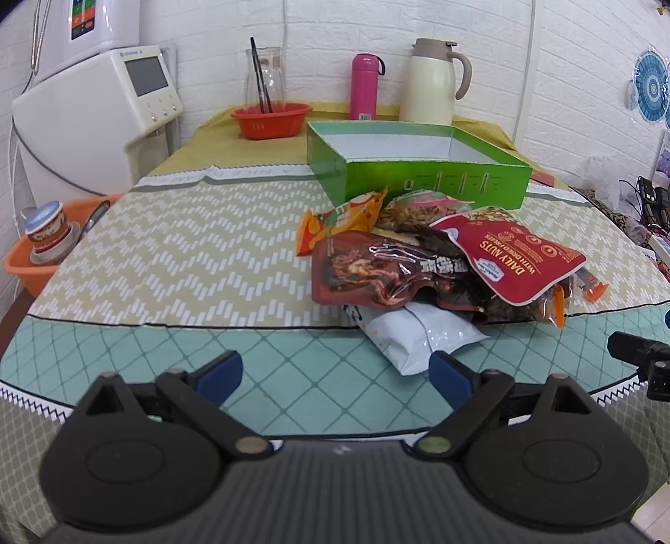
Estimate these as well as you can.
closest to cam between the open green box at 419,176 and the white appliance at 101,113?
The open green box
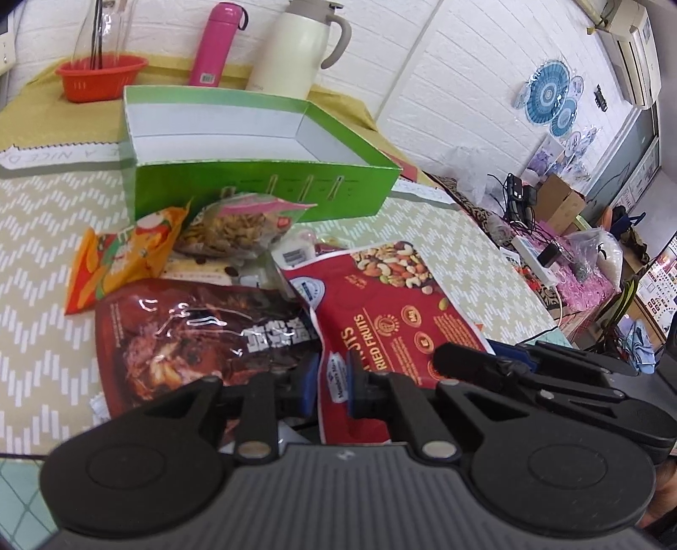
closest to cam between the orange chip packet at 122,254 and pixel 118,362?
Pixel 118,362
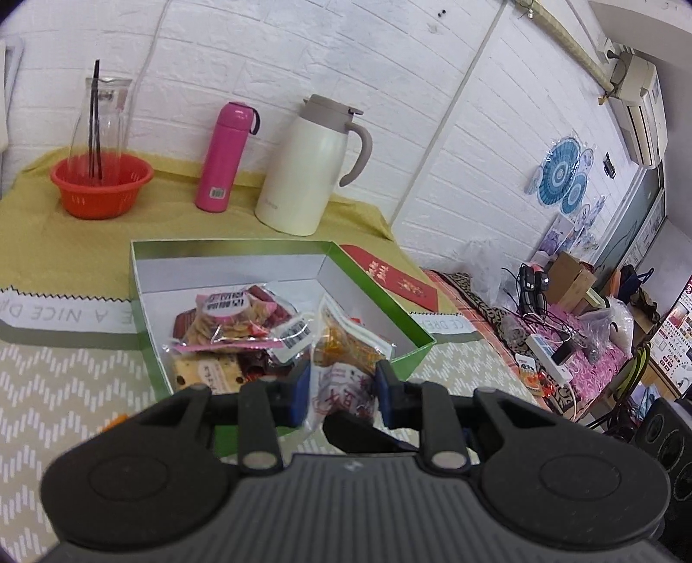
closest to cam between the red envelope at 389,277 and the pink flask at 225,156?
The pink flask
